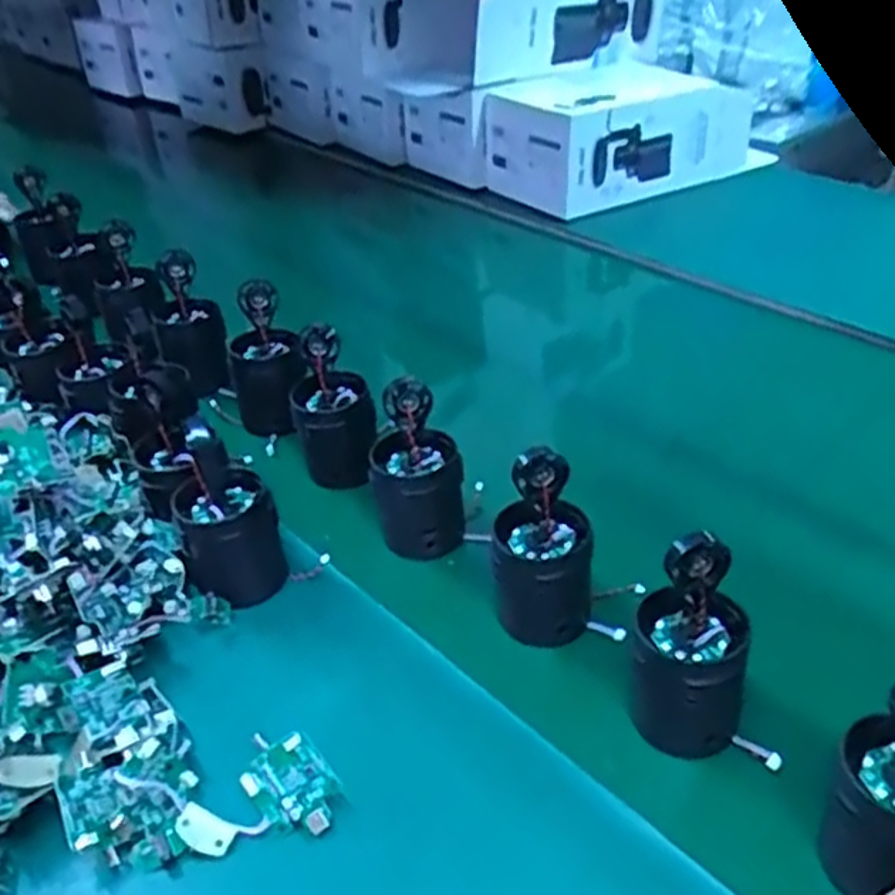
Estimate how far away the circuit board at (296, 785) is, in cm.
42.9
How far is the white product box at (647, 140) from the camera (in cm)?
110.7
